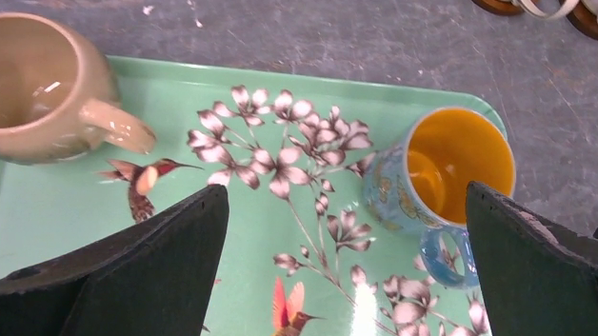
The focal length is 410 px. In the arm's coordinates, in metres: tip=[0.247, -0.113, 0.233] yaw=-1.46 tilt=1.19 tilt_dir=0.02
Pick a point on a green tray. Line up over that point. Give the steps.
Green tray: pixel (26, 207)
Spot straight below the gripper: (291, 238)
Offset right in the image ≈ -0.205 m
Offset up in the image ≈ 0.021 m
Image right, in the arm's axes = (cos(yaw), sin(yaw)) = (cos(-1.46), sin(-1.46)) = (0.111, -0.994)
Image up, in the arm's axes = (-sin(yaw), cos(yaw)) = (0.994, 0.111)
Move = offset right * image right + offset up * image up = -0.205 * (0.111, -0.994) + 0.021 * (0.994, 0.111) = (-0.002, 0.206) m
New position = tip + move = (0.247, -0.113) + (-0.002, 0.206) = (0.245, 0.093) m
Length of the move = sqrt((-0.002)^2 + 0.206^2) = 0.206 m
Lined up to begin with (within 0.02 m)? 0.206 >= 0.02, so no
